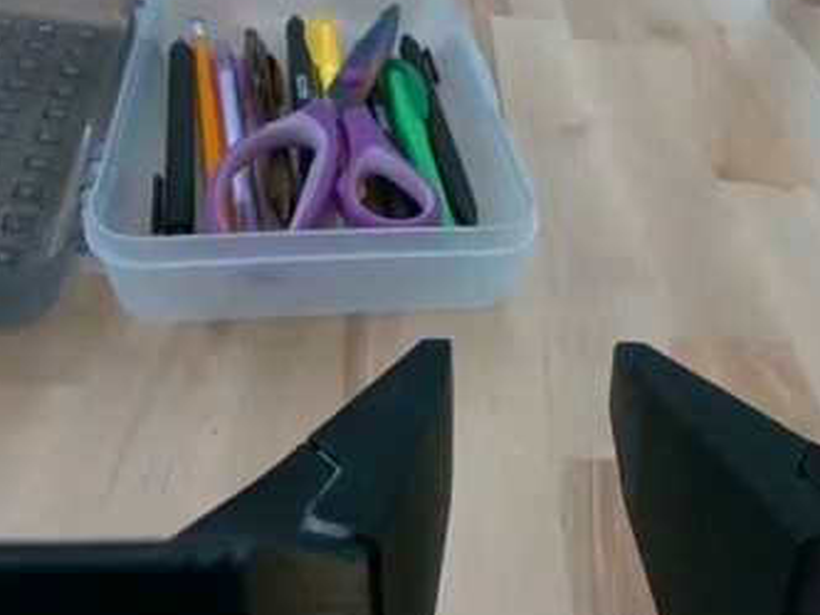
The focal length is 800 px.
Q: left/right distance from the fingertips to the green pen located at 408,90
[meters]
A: 0.033m to the left.
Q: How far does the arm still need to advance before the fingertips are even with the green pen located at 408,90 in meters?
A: 0.233m ahead.
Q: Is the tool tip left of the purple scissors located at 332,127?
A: no
